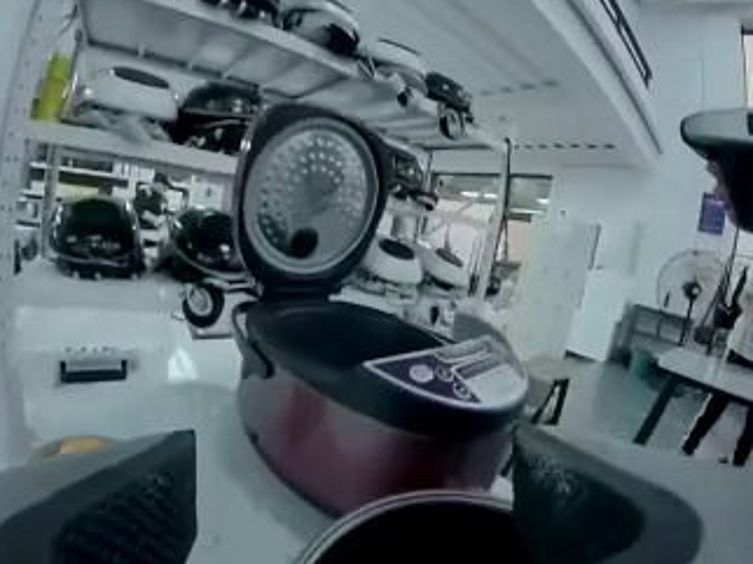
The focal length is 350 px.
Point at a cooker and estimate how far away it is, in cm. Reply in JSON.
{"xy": [363, 406], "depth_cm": 27.3}
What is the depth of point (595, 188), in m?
4.28
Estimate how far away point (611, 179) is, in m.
4.09
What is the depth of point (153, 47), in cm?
113.6
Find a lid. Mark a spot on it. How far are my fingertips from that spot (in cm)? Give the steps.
Where the fingertips would meet: at (383, 429), depth ≈ 11.0 cm
Lid: at (316, 174), depth ≈ 51.3 cm
Forward = object depth - fingertip depth = 51.3 - 11.0 = 40.3 cm
Right of the fingertips ≈ -7.1 cm
Down from the fingertips ≈ -19.1 cm
Total distance = √(forward² + right² + down²) = √(40.3² + (-7.1)² + (-19.1)²) = 45.2 cm
